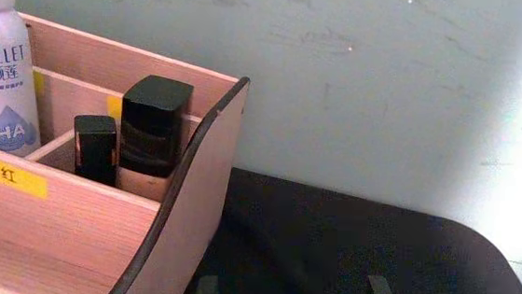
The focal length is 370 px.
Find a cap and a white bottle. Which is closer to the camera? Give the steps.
Cap: pixel (154, 103), depth ≈ 17.4 cm
White bottle: pixel (9, 128), depth ≈ 19.7 cm
Depths: 17.4 < 19.7
Answer: cap
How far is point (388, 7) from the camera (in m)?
0.319
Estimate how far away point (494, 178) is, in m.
0.401
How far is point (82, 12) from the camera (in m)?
0.342
